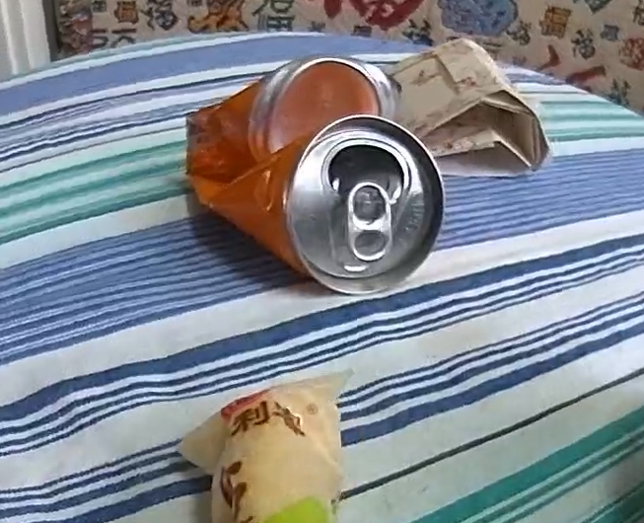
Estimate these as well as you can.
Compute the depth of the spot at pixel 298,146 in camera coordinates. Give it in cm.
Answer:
About 17.7cm.
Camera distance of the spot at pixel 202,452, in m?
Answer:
It's about 0.131m away.
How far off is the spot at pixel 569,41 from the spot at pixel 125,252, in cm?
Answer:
Roughly 59.5cm in a straight line.
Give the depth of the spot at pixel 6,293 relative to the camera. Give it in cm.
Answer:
The camera is 18.0cm from the spot at pixel 6,293.
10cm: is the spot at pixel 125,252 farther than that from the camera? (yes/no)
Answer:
Yes
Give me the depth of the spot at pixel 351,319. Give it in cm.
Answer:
I'd say 18.0cm.
